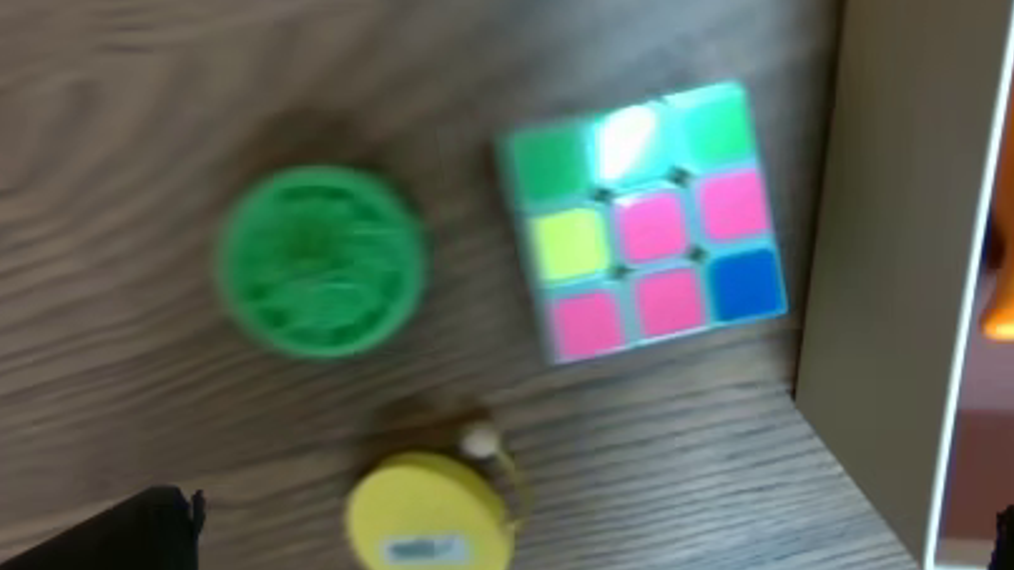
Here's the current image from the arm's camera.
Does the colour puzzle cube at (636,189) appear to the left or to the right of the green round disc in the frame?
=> Right
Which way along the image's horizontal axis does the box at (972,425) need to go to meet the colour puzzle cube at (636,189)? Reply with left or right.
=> Left
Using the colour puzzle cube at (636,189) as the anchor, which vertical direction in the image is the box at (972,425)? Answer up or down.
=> Down
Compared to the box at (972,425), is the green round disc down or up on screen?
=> Up
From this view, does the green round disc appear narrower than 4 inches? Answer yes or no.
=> Yes
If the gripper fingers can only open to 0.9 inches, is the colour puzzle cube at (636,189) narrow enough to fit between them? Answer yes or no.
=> No
